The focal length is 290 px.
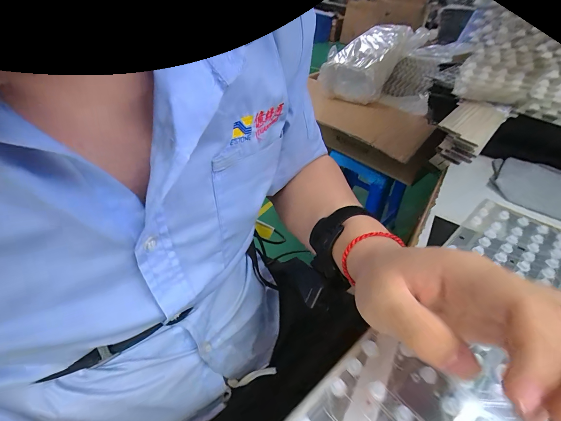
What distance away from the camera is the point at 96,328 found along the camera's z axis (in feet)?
0.688

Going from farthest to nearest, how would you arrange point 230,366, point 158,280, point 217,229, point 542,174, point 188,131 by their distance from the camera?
point 542,174 → point 230,366 → point 217,229 → point 158,280 → point 188,131

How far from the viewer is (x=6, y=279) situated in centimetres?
16.6

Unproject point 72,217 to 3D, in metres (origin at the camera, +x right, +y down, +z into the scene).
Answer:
(-0.120, 0.004, 0.166)

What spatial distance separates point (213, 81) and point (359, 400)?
221mm

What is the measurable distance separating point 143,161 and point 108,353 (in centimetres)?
18.0

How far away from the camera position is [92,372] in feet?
0.817

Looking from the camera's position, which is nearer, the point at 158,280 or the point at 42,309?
the point at 42,309

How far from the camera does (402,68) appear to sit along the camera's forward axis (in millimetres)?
1085

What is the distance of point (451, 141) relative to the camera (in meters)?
0.361

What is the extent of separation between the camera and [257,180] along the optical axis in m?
0.254

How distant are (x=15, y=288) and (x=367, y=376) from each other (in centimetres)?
23.0

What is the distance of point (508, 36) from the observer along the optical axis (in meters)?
0.371

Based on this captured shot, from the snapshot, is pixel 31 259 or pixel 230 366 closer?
pixel 31 259

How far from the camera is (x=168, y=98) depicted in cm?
14.9

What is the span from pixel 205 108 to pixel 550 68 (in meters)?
0.405

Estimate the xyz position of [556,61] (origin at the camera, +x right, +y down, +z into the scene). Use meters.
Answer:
(0.309, -0.166, 0.322)

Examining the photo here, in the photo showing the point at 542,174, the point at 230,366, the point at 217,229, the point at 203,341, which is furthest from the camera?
the point at 542,174

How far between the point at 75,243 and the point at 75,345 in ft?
0.291

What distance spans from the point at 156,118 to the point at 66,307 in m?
0.143

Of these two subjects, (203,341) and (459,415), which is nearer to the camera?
(459,415)

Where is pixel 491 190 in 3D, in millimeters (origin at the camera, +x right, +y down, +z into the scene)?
(287, -28, 392)

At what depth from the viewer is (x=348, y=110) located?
3.014 feet
